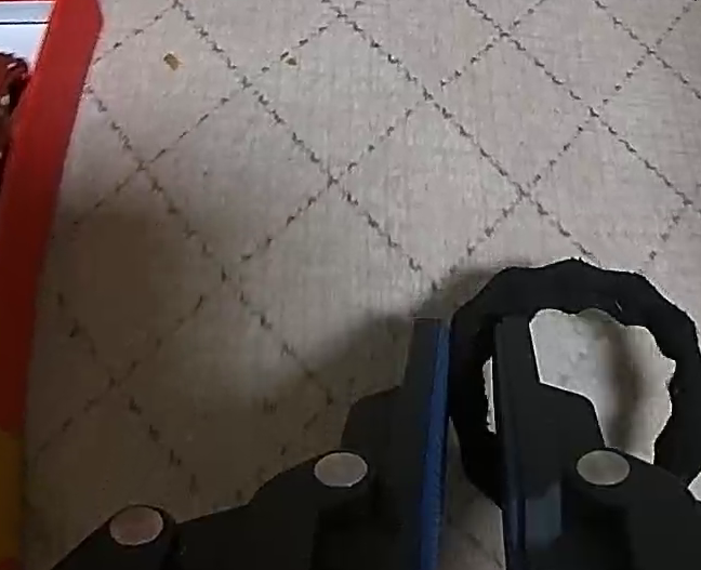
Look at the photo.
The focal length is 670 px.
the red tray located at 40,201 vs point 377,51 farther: Point 377,51
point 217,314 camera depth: 14 cm
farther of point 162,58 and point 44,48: Point 162,58
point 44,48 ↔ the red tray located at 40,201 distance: 3 cm
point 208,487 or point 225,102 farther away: Point 225,102
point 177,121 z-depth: 16 cm
